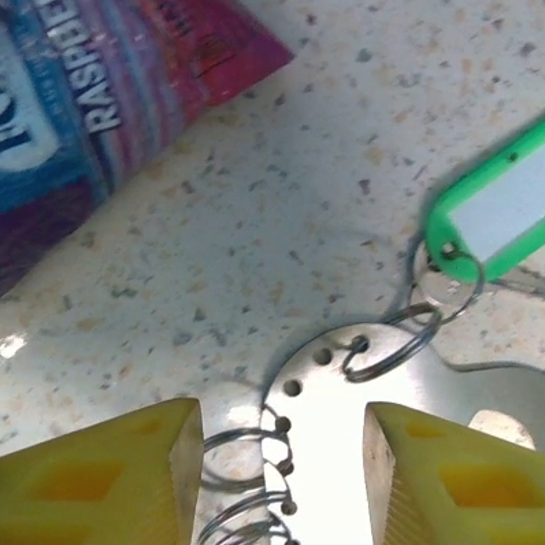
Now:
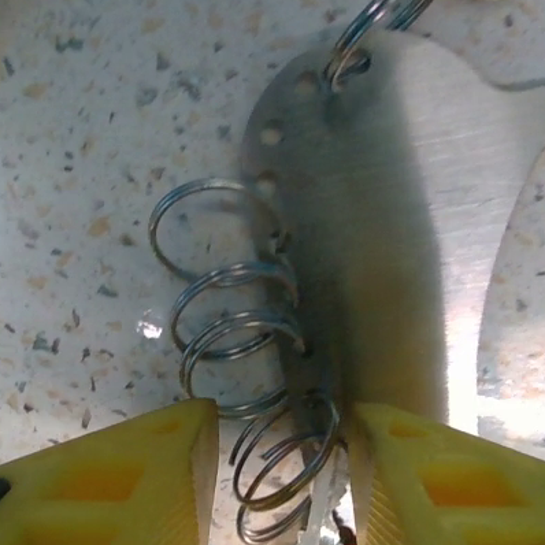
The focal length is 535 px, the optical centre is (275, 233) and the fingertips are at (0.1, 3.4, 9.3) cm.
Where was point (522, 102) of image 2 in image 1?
[465, 378]
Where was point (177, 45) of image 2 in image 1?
[213, 304]
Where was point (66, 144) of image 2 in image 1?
[106, 367]
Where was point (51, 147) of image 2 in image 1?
[92, 368]
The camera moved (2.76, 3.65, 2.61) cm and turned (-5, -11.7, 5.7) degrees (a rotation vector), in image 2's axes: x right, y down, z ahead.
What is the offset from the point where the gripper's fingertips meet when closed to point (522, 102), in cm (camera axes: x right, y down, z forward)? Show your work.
Same point in image 1: (465, 378)
Lens distortion: small
Without the rotation = (465, 378) rotated by (5, 11.7, -5.7) degrees = (607, 314)
Parallax in y = 314 - 102 = 212 px
Pixels from centre = 314 - 233 = 81 px
Depth = (focal length * move down - pixels from centre * move ahead) / parallax = (535 * 3.65 - 81 * 2.61) / 212 = (1952.75 - 211.41) / 212 = 1741.34 / 212 = 8.2 cm
Right of the camera = (x - centre x) * depth / focal length = (522 - 275) * 8.2 / 535 = 3.8 cm
Down from the camera = (y - centre y) * depth / focal length = (102 - 233) * 8.2 / 535 = -2.0 cm
From the fingertips = (right, down, depth) - fingertips = (3.8, -2.0, 8.2) - (0.1, 3.4, 9.3) = (3.7, -5.4, -1.1) cm
Would closing now pinch that exact spot? no
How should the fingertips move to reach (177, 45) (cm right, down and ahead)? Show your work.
Same point in image 1: (213, 304)
Lens distortion: small
Without the rotation = (213, 304) rotated by (5, 11.7, -5.7) degrees = (328, 257)
Parallax in y = 257 - 45 = 212 px
Pixels from centre = 257 - 233 = 24 px
Depth = (focal length * move down - pixels from centre * move ahead) / parallax = (535 * 3.65 - 24 * 2.61) / 212 = (1952.75 - 62.64) / 212 = 1890.11 / 212 = 8.9 cm
Right of the camera = (x - centre x) * depth / focal length = (177 - 275) * 8.9 / 535 = -1.6 cm
Down from the camera = (y - centre y) * depth / focal length = (45 - 233) * 8.9 / 535 = -3.1 cm
From the fingertips = (right, down, depth) - fingertips = (-1.6, -3.1, 8.9) - (0.1, 3.4, 9.3) = (-1.7, -6.5, -0.4) cm
Would closing now pinch that exact spot? no
